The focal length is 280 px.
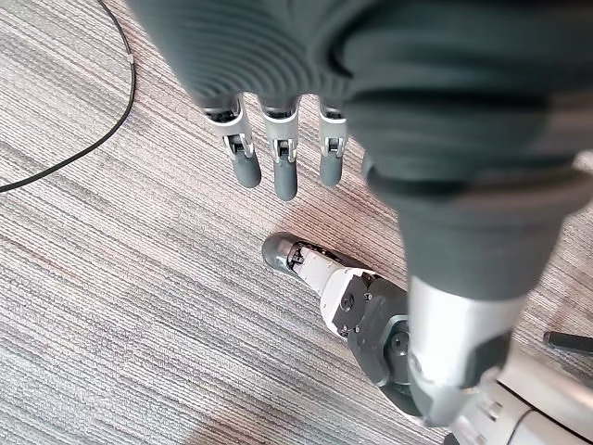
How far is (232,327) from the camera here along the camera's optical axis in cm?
50.5

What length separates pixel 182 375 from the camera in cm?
48.9

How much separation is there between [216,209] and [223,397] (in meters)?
0.332

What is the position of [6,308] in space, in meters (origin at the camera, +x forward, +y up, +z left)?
(0.459, -0.130, 0.497)

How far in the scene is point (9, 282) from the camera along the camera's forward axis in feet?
1.516

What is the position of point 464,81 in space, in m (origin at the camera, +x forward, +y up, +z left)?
(0.037, 0.020, -0.021)

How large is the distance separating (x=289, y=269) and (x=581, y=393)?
1.289ft

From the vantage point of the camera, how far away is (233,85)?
64 millimetres

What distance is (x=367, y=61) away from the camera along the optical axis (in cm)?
4.2

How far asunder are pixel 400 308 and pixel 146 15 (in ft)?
0.709

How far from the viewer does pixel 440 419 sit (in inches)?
3.91

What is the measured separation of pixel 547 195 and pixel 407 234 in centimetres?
2.2

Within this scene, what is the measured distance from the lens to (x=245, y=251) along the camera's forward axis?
20.31 inches

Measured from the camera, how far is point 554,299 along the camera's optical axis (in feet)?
1.916

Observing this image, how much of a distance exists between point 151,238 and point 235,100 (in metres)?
0.484

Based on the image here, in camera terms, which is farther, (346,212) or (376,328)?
(346,212)

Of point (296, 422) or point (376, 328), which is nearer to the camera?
point (376, 328)

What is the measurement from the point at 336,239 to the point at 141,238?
0.352 metres

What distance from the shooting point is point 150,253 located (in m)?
0.496

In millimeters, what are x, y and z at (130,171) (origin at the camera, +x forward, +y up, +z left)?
(497, 103, 310)

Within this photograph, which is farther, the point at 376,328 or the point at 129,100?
the point at 129,100
